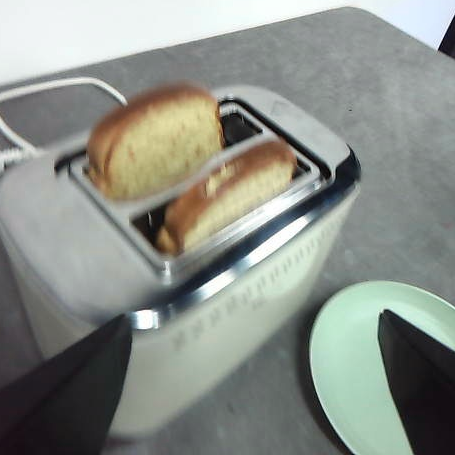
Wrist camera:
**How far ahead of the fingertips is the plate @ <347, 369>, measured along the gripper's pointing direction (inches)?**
Along where the gripper points, the separation between its tips and the plate is 9.9 in.

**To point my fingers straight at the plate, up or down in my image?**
To line up on the plate, the camera view shows the gripper should go down.

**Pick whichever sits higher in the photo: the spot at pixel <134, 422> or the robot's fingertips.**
The robot's fingertips are higher in the photo.

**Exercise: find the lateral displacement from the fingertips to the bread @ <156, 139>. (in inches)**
The lateral move that lines the hand up with the bread @ <156, 139> is 2.7 in left.

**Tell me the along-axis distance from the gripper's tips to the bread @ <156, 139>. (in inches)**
The approach-axis offset between the TCP and the bread @ <156, 139> is 7.9 in.

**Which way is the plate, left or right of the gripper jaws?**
The lateral correction needed for the plate is to the right.

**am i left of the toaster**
no

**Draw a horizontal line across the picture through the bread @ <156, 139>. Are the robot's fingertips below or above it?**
The robot's fingertips appear below the bread @ <156, 139> in the picture.

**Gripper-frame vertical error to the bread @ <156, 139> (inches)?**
According to the wrist camera, the bread @ <156, 139> sits relative to the claw's center line at 0.5 in up.

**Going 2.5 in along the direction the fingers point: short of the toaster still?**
yes

